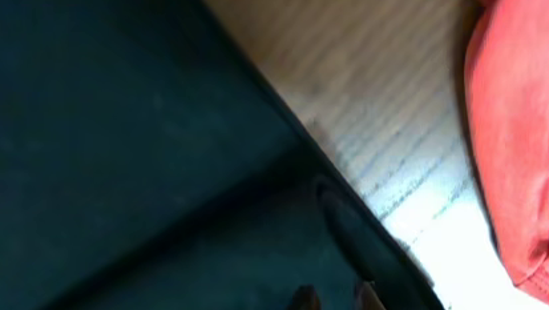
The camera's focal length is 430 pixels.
the spot at [444, 282] depth (from camera) (cm) ... 15.8
the spot at [172, 184] depth (from camera) (cm) ... 15.5
the spot at [57, 165] depth (from camera) (cm) ... 15.7
the spot at [67, 169] depth (from camera) (cm) ... 15.7
the spot at [485, 233] depth (from camera) (cm) ... 14.9
the spot at [4, 17] depth (from camera) (cm) ... 14.1
depth to the spot at [444, 157] (cm) ... 14.2
